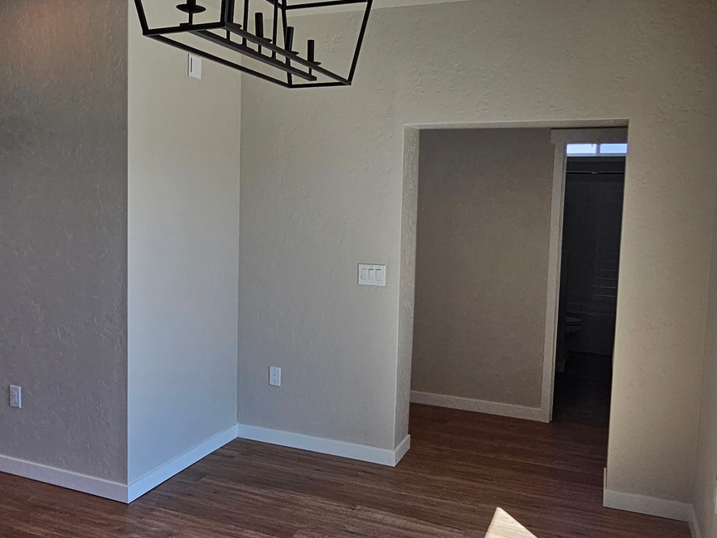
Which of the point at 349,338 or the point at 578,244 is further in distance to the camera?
the point at 578,244

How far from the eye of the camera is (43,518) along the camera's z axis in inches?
134

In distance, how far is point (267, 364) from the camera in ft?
14.8

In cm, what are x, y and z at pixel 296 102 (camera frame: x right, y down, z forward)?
(-36, -95, 422)

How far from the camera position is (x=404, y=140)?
13.3 feet

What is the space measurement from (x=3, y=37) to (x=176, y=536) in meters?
2.61

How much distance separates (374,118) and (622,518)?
238cm

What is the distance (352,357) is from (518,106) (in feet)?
5.37

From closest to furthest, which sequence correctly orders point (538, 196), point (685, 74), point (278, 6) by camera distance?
point (278, 6) < point (685, 74) < point (538, 196)

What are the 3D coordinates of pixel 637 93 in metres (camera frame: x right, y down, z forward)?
(1.30, -0.83, 3.61)

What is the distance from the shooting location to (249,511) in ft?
11.7

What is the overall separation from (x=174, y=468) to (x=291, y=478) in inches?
25.2

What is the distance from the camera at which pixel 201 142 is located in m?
4.04

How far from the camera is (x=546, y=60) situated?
3.74 meters

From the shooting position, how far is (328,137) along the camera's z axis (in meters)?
4.19

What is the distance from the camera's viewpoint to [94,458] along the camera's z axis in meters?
3.69

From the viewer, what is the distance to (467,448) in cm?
462

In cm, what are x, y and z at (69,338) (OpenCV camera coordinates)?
(-147, 35, 369)

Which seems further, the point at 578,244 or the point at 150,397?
the point at 578,244

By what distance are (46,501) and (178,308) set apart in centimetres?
116

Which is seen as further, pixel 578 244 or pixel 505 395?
pixel 578 244

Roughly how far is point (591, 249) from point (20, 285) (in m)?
5.29

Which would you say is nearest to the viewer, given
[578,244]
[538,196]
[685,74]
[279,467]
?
[685,74]
